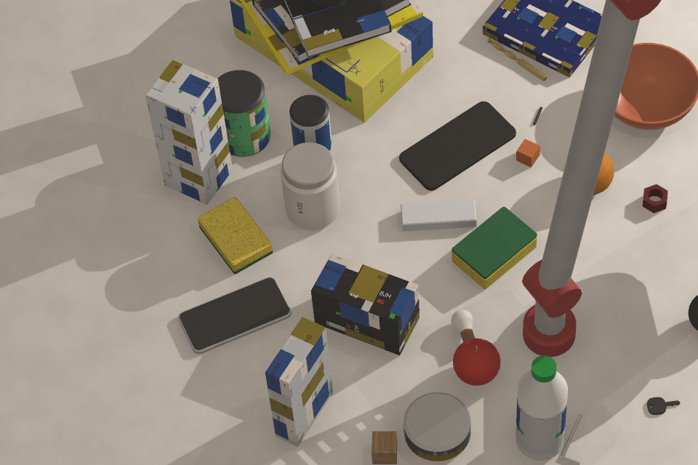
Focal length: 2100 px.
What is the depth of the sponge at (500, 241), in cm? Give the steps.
Real size ≈ 10.5 cm
Endpoints: (464, 272), (524, 222)
Size in the image = √((524 − 464)² + (272 − 222)²) = 78 px
Distance from the camera = focal length × real size / size in the image = 2100 × 10.5 / 78 = 282.7 cm
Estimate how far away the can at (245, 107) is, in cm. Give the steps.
Real size ≈ 12.3 cm
Endpoints: (239, 70), (253, 154)
Size in the image = √((253 − 239)² + (154 − 70)²) = 85 px
Distance from the camera = focal length × real size / size in the image = 2100 × 12.3 / 85 = 303.9 cm
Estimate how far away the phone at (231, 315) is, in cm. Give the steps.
Real size ≈ 14.0 cm
Endpoints: (185, 335), (283, 295)
Size in the image = √((283 − 185)² + (335 − 295)²) = 106 px
Distance from the camera = focal length × real size / size in the image = 2100 × 14.0 / 106 = 277.4 cm
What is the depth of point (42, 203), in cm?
291.5
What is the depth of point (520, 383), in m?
2.565
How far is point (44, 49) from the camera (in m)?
3.066
